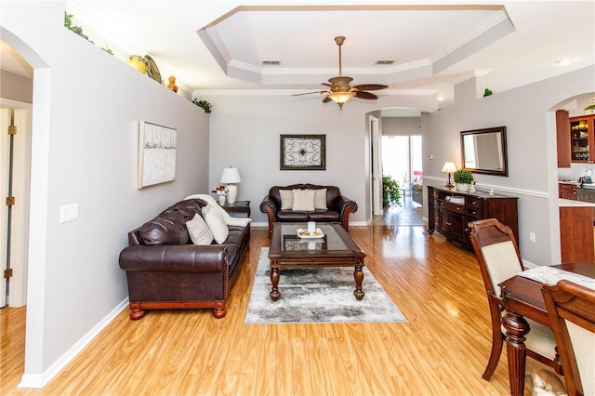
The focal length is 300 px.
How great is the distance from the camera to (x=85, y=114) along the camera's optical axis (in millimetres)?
2367

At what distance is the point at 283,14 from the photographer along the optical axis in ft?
11.8

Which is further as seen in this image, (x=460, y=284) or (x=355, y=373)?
(x=460, y=284)

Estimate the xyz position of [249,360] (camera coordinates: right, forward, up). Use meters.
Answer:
(-0.34, 2.16, -1.17)

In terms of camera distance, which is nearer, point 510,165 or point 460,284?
point 460,284

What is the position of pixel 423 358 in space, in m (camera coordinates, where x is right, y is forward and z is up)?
(0.91, 2.17, -1.16)

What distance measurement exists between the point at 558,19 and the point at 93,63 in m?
4.56

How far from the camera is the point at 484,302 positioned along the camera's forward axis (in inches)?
120

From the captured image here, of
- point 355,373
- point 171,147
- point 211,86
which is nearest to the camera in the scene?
point 355,373

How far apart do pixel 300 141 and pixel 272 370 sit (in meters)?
5.28

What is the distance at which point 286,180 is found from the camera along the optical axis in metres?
6.78

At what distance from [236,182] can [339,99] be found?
2.83 metres

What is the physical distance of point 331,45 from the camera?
4.51 metres

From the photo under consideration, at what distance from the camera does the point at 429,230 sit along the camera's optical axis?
5.89 meters

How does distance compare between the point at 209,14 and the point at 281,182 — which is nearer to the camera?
the point at 209,14

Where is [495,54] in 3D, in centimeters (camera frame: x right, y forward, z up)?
(282, 426, 204)

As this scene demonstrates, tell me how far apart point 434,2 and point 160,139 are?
10.9 feet

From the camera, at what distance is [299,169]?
267 inches

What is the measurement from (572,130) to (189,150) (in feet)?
28.4

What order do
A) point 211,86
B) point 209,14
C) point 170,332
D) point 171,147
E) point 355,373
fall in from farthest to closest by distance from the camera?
point 211,86 > point 171,147 > point 209,14 > point 170,332 > point 355,373

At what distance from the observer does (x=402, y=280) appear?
12.1 feet

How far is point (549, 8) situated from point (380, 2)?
1.72 metres

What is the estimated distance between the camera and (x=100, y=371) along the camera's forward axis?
2.04m
